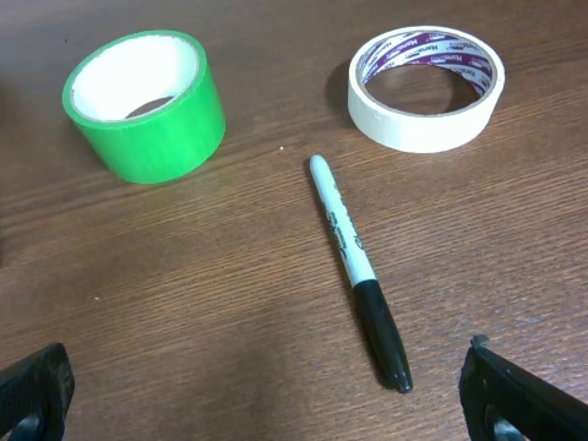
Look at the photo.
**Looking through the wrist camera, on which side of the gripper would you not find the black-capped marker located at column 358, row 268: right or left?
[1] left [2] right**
1

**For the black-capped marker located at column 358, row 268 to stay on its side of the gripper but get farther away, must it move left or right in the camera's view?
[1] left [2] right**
2

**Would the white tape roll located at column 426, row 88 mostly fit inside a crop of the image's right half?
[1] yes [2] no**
1

